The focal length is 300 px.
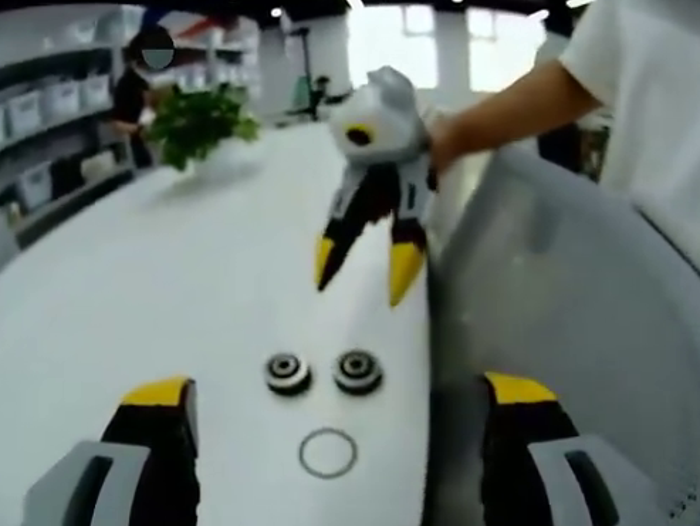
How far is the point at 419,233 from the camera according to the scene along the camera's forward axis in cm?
24.1

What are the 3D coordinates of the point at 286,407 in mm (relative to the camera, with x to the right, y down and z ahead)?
(-54, 129, 242)

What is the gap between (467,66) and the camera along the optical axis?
3861mm

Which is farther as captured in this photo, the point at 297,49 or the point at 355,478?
the point at 297,49

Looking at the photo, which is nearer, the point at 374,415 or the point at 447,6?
the point at 374,415

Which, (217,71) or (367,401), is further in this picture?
(217,71)

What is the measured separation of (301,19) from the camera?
12.633ft

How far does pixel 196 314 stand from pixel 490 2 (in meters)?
5.642

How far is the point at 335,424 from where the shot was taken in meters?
0.228

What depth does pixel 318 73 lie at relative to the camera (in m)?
4.304

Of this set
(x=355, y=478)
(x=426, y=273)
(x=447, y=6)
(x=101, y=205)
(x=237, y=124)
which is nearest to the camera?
(x=355, y=478)

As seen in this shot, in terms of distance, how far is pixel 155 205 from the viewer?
2.383 feet

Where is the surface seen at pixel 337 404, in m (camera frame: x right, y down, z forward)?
(-0.010, 0.124, 0.244)

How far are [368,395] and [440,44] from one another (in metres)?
5.245

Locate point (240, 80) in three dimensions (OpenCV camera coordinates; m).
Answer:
(-1.511, -2.542, 3.469)

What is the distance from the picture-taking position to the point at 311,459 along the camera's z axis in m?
0.200

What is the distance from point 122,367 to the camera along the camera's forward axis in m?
0.264

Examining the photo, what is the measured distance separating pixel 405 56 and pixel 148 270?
5004mm

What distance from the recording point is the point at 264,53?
4.019 meters

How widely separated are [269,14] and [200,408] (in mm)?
5591

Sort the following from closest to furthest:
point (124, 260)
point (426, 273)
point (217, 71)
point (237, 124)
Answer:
point (426, 273) < point (124, 260) < point (237, 124) < point (217, 71)

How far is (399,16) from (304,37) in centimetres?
324.9

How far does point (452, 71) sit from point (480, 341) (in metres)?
5.079
